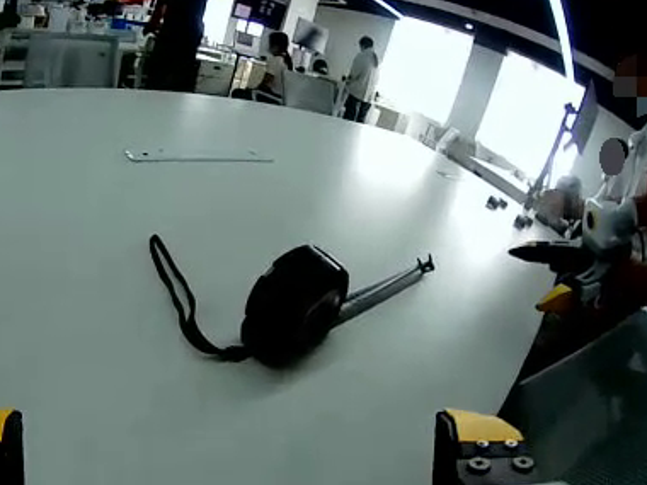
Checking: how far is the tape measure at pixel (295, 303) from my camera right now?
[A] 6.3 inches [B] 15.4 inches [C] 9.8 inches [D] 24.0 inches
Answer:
[C]
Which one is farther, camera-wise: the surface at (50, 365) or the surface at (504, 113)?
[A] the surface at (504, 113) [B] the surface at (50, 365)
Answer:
[A]
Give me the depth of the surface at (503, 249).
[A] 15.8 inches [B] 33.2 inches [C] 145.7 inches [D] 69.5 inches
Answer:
[B]
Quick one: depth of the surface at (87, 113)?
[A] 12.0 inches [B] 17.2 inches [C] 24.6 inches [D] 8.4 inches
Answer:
[C]
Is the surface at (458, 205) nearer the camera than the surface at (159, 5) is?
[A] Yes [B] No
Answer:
[A]
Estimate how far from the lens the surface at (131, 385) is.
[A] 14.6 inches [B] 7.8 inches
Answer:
[B]
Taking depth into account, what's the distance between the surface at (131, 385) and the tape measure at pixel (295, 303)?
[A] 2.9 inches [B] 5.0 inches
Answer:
[B]
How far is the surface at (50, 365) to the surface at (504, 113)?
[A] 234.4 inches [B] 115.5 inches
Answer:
[A]
